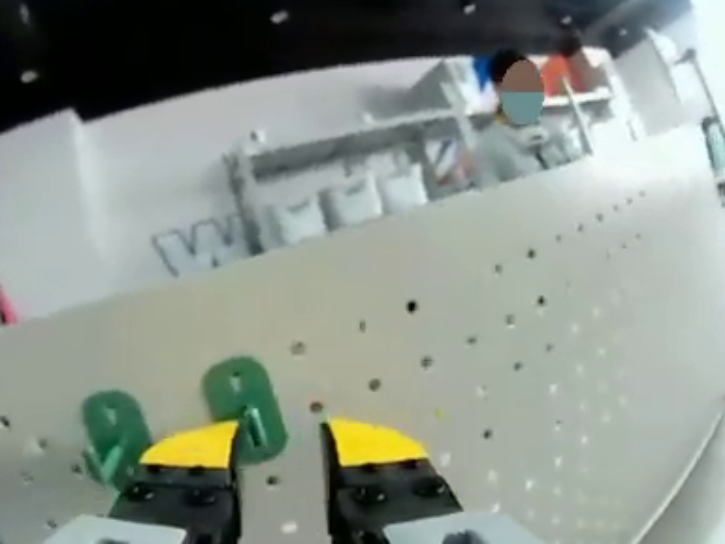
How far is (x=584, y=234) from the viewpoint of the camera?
221 millimetres

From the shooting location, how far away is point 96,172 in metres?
2.19

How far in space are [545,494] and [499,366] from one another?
10.5 cm

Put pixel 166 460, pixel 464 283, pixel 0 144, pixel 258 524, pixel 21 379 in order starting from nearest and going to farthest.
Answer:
pixel 166 460 < pixel 21 379 < pixel 258 524 < pixel 464 283 < pixel 0 144

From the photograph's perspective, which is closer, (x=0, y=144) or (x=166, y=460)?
(x=166, y=460)

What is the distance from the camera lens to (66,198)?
75.38 inches

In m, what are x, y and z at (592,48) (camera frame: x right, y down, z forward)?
(3.079, -2.614, 3.851)

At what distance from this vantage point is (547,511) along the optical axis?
8.12 inches

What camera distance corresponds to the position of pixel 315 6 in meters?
2.12

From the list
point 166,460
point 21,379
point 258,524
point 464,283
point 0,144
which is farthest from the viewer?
point 0,144

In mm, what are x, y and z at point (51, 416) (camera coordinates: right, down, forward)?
(-116, 61, 114)

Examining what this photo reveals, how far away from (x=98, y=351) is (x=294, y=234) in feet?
6.53

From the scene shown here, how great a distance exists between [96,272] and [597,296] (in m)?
2.41

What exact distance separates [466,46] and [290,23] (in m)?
1.72

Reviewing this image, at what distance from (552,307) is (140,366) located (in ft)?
0.67

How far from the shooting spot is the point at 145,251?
2277 millimetres

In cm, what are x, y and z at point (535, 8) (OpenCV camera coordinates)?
(173.9, -227.9, 283.4)

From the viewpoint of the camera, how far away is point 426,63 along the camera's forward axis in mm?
3043

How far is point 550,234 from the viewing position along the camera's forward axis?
8.18 inches

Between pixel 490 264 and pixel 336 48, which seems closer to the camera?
pixel 490 264

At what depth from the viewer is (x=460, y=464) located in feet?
0.59

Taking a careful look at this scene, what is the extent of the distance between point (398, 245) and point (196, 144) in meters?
2.65

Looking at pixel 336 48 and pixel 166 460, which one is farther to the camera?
pixel 336 48
